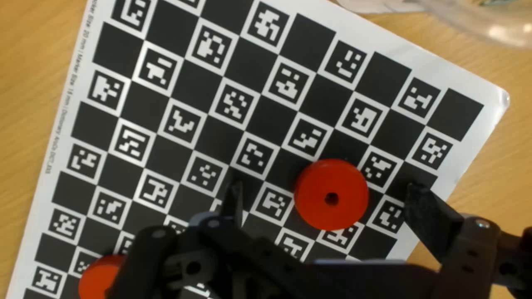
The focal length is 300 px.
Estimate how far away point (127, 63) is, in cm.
14.6
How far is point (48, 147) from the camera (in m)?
0.16
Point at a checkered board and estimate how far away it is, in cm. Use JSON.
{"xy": [494, 97], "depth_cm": 14.6}
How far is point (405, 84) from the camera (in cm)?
14.5
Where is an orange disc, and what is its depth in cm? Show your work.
Location: (331, 214)
Edges: (294, 195), (368, 195)
Apparent span = 368 - 294 = 74 px
True span ≈ 3.7 cm
Distance = focal length * true span / apparent span = 300 * 3.7 / 74 = 15.0 cm
